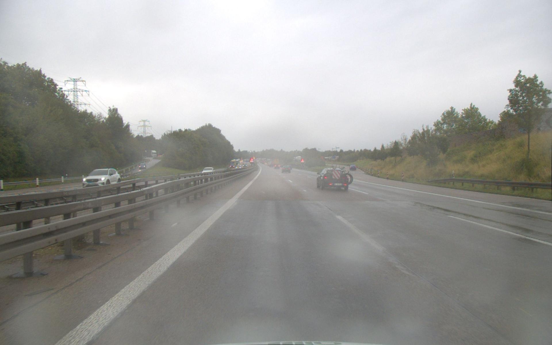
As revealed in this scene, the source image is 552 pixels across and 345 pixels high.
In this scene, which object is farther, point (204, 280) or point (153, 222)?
point (153, 222)

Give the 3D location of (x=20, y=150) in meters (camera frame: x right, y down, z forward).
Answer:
(-34.38, -2.43, 61.37)

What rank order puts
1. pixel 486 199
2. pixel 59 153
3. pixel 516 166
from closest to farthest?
pixel 486 199 < pixel 516 166 < pixel 59 153

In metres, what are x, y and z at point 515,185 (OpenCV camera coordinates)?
(14.00, 0.87, 27.70)

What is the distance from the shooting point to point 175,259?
750 centimetres

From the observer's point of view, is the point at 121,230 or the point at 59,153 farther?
the point at 59,153

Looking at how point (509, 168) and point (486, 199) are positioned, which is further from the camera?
point (509, 168)

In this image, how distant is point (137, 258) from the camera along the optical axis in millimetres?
7622

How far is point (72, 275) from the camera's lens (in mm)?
6572

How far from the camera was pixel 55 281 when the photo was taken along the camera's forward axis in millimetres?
6139

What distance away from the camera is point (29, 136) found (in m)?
66.7

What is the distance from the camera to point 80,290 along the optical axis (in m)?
5.59

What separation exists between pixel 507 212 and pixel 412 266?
9.47 m

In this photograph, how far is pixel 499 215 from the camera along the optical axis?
13.8 meters

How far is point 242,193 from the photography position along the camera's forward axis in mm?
23134

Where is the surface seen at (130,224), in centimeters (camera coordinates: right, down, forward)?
(-379, 131, 1170)

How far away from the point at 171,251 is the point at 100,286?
2367mm

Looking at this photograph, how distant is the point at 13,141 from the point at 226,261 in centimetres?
6315

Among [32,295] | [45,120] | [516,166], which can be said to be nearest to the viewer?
[32,295]

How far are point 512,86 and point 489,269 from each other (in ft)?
93.5

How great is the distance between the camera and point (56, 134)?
237 feet

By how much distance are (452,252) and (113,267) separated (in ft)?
18.4

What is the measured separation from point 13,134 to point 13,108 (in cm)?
458
